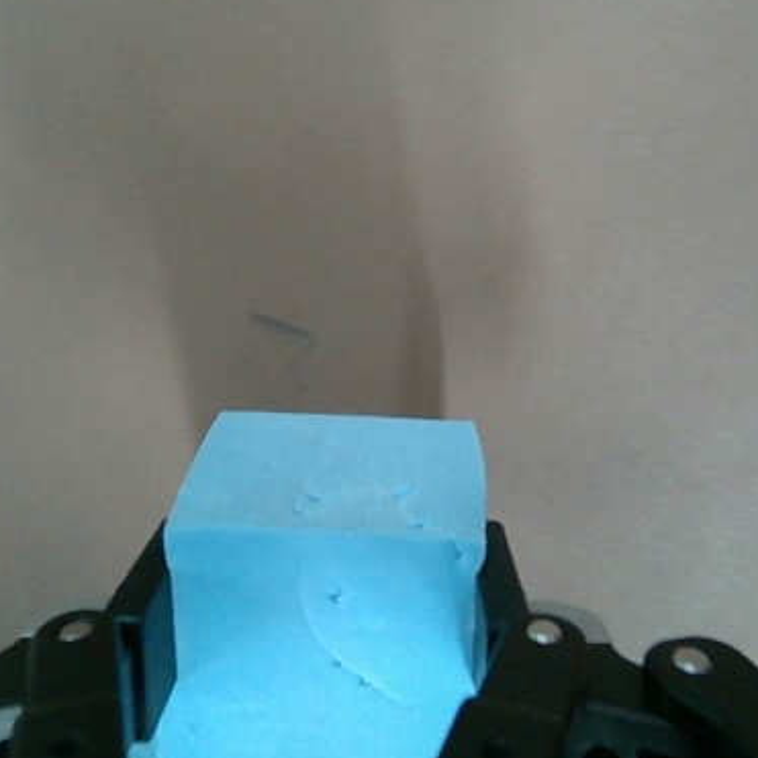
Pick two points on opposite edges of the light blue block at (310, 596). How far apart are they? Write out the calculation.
Actual span ≈ 5.1 cm
Opposite edges: (174, 591), (474, 602)
Apparent span = √((474 − 174)² + (602 − 591)²) = 300 px
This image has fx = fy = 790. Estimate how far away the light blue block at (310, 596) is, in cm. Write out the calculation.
Distance from the camera = focal length × actual span / apparent span = 790 × 5.1 / 300 = 13.4 cm
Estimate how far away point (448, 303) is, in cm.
21.4
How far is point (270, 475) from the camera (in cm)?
15.5
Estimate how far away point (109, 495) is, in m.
0.240
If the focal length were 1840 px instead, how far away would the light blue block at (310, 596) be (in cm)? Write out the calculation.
Distance from the camera = focal length × actual span / apparent span = 1840 × 5.1 / 300 = 31.3 cm
